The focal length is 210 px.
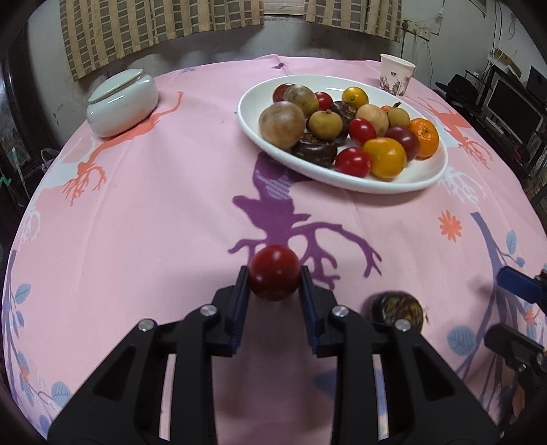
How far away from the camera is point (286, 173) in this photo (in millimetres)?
189

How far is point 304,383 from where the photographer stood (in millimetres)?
96

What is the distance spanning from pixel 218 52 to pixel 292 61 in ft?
1.814

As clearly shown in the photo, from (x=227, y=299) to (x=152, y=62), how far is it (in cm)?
106.1

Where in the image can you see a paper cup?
(395, 74)

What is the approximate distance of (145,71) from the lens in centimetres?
66.3

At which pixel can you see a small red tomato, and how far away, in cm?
(274, 272), 10.4 cm

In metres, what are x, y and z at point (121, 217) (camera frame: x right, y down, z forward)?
(-0.142, 0.000, 0.160)

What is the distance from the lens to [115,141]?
0.240m

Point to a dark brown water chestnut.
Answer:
[398, 309]

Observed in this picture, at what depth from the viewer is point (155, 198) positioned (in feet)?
0.563

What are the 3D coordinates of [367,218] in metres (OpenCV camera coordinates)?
(0.076, 0.001, 0.160)

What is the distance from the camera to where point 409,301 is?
103 mm

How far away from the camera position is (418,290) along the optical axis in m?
0.125

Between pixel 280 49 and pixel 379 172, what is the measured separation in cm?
91.4

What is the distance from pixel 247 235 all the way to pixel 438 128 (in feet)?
1.172

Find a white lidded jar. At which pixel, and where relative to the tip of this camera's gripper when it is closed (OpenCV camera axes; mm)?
[121, 102], offset (-228, -207, 88)

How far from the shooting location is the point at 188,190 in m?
0.176

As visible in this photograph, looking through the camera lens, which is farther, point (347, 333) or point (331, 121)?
point (331, 121)

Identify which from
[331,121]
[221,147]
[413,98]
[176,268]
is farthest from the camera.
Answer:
[413,98]

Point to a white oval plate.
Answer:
(420,174)

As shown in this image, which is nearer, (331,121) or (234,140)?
(331,121)
